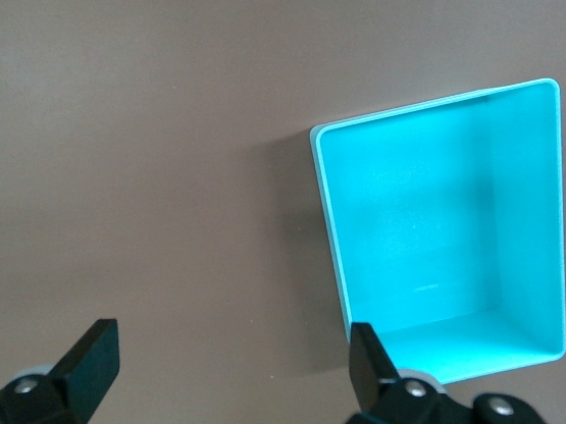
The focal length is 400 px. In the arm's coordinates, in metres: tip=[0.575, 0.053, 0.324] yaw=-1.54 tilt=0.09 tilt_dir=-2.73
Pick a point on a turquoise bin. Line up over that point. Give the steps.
Turquoise bin: at (441, 190)
Going straight down, the gripper lands at: (242, 181)
Error right in the image ~ 0.254 m
Error up in the image ~ -0.017 m
Image right, in the arm's axes = (cos(yaw), sin(yaw)) = (cos(-1.54), sin(-1.54)) = (0.031, -1.000)
Image up, in the arm's axes = (-sin(yaw), cos(yaw)) = (1.000, 0.031)
Move = error right * image right + error up * image up = 0.254 * (0.031, -1.000) + (-0.017) * (1.000, 0.031) = (-0.009, -0.255) m
Target = tip + move = (0.575, 0.053) + (-0.009, -0.255) = (0.566, -0.202) m
Length of the move = sqrt((-0.009)**2 + (-0.255)**2) = 0.255 m
Lined up to begin with (within 0.02 m)? 0.255 >= 0.02, so no
